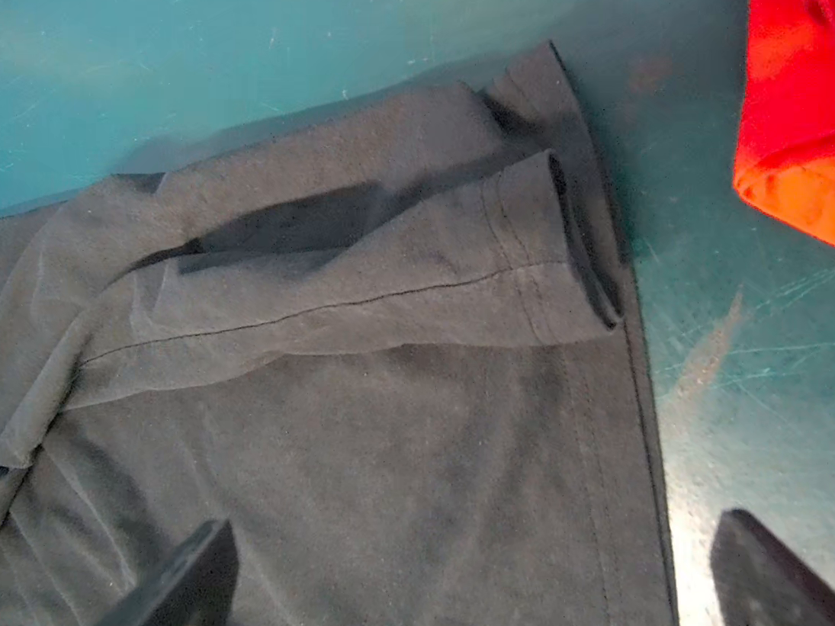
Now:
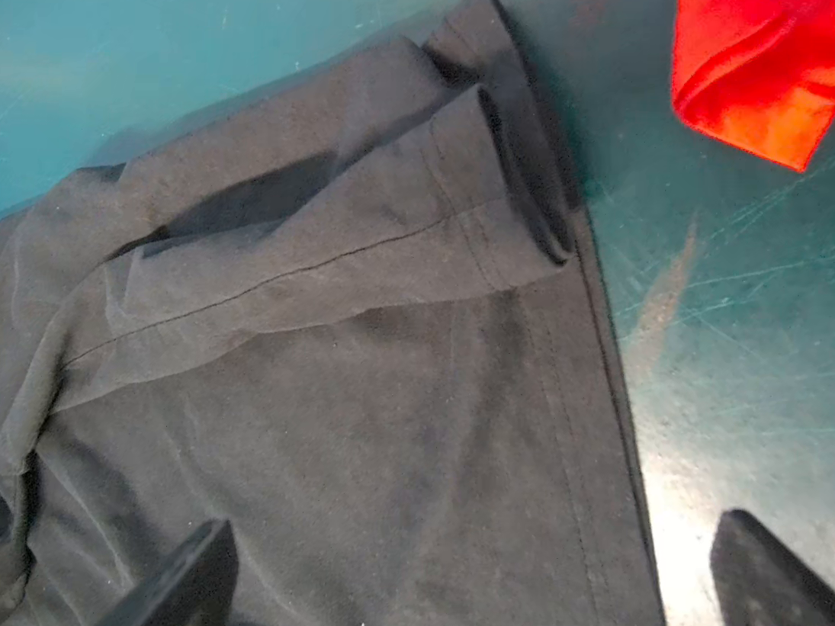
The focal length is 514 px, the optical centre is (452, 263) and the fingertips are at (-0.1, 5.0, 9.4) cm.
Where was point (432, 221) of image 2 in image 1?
[487, 273]
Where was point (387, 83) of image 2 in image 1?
[442, 127]
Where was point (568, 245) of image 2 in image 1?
[620, 309]
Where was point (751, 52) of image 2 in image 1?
[824, 150]
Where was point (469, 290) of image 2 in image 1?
[515, 341]
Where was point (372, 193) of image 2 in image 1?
[427, 240]
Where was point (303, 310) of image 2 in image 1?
[338, 338]
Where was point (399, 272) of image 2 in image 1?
[445, 316]
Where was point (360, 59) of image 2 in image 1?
[413, 98]
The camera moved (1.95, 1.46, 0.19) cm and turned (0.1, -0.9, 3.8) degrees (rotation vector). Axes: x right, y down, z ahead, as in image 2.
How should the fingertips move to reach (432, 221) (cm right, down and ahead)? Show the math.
Same point in image 1: (487, 273)
Lens distortion: small
With the camera's turn undone = (487, 273) rotated by (-0.1, 0.9, -3.8) degrees = (496, 271)
Shift in x = 496 - 432 = 64 px
Pixels from centre = 496 - 452 = 44 px
Depth = (focal length * move right - pixels from centre * move ahead) / shift = (514 * 1.95 - 44 * 0.19) / 64 = (1002.3 - 8.36) / 64 = 993.94 / 64 = 15.5 cm
Right of the camera = (x - centre x) * depth / focal length = (432 - 452) * 15.5 / 514 = -0.6 cm
Down from the camera = (y - centre y) * depth / focal length = (221 - 263) * 15.5 / 514 = -1.3 cm
Offset = (right, down, depth) - fingertips = (-0.6, -1.3, 15.5) - (-0.1, 5.0, 9.4) = (-0.5, -6.3, 6.1) cm
Between the fingers? no
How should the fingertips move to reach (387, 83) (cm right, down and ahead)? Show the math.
Same point in image 1: (442, 127)
Lens distortion: small
With the camera's turn undone = (442, 127) rotated by (-0.1, 0.9, -3.8) degrees = (441, 129)
Shift in x = 441 - 387 = 54 px
Pixels from centre = 441 - 452 = -11 px
Depth = (focal length * move right - pixels from centre * move ahead) / shift = (514 * 1.95 - (-11) * 0.19) / 54 = (1002.3 - (-2.09)) / 54 = 1004.39 / 54 = 18.6 cm
Right of the camera ~ -2.3 cm
Down from the camera ~ -6.1 cm
Offset = (right, down, depth) - fingertips = (-2.3, -6.1, 18.6) - (-0.1, 5.0, 9.4) = (-2.2, -11.1, 9.2) cm
Between the fingers? no
